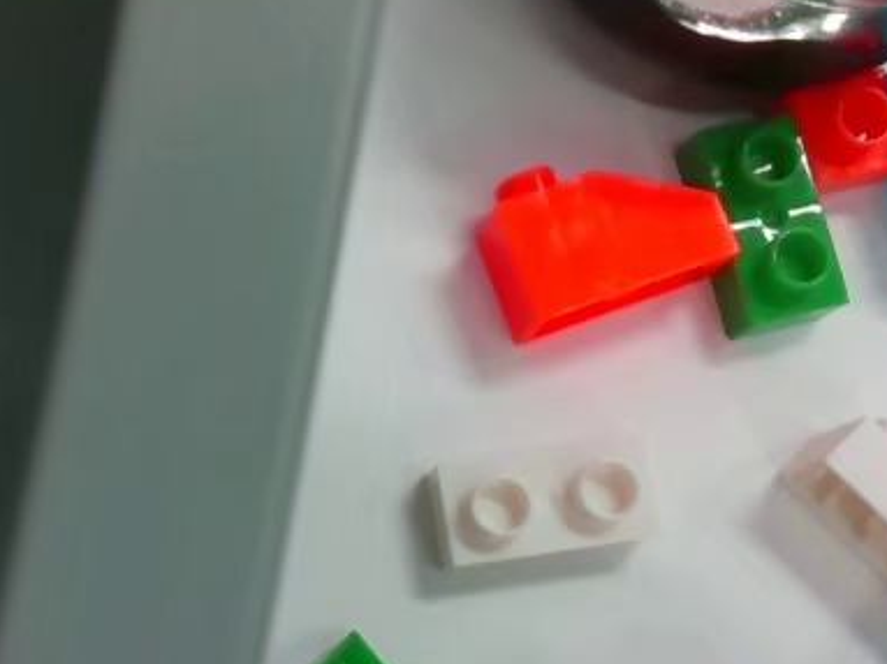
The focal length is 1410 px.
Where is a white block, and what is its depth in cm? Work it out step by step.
Position in the image: (559, 498)
Endpoints: (436, 518), (651, 486)
Size in pixels = sqrt((651 - 436)**2 + (518 - 486)**2) = 217 px
Real size ~ 3.2 cm
Depth = focal length * real size / size in pixels = 1410 * 3.2 / 217 = 20.8 cm
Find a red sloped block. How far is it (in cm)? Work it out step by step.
Position in the image: (584, 246)
Endpoints: (489, 271), (702, 191)
Size in pixels = sqrt((702 - 489)**2 + (271 - 191)**2) = 228 px
Real size ~ 3.3 cm
Depth = focal length * real size / size in pixels = 1410 * 3.3 / 228 = 20.4 cm
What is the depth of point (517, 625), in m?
0.216
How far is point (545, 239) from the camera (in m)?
0.209
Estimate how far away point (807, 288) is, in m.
0.211
